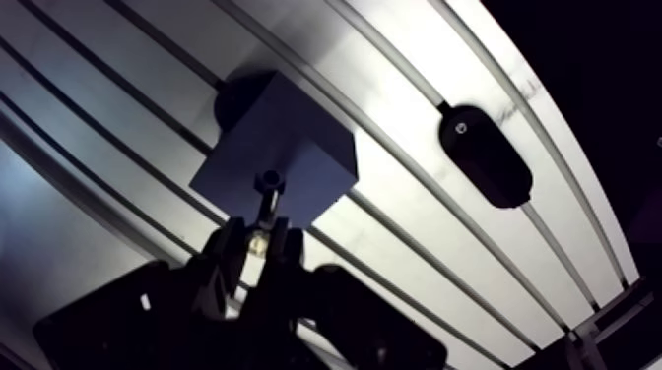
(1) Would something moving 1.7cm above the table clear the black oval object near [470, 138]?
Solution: No.
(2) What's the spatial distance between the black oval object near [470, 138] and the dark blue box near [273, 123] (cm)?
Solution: 14.8cm.
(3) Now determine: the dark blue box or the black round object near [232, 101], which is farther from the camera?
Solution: The black round object.
